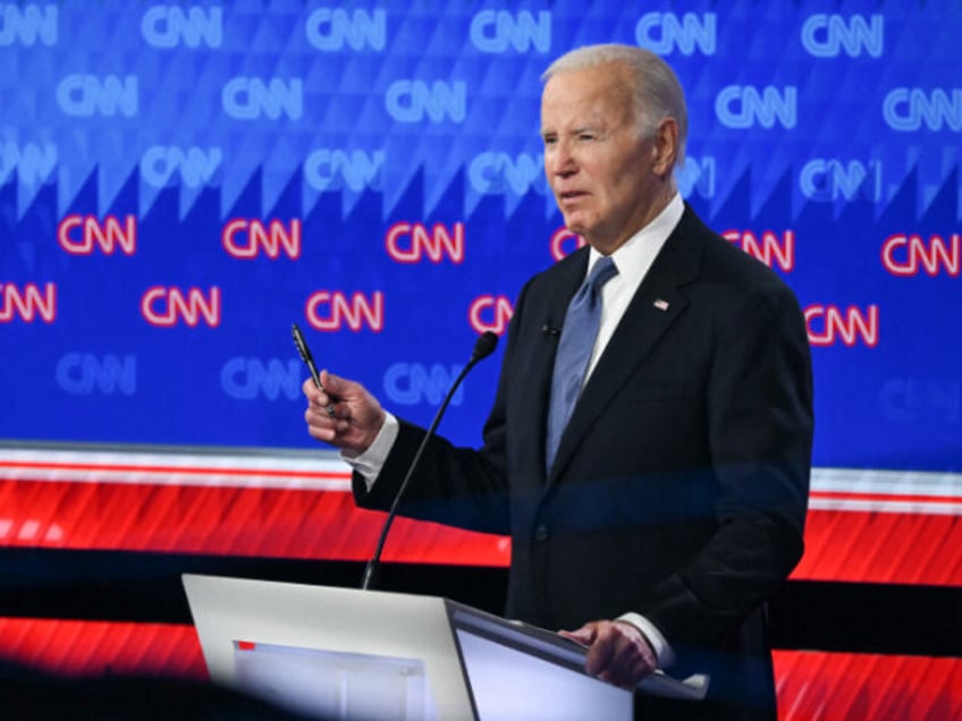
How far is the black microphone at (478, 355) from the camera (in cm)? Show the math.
Edges: (491, 332), (360, 583)
Actual size parallel to the image plane ≈ 33.5 cm
Size in pixels = sqrt((491 - 360)^2 + (583 - 332)^2) = 283 px
Focal length ≈ 7740 px
Distance from the camera = focal length * actual size / size in pixels = 7740 * 33.5 / 283 = 916.2 cm
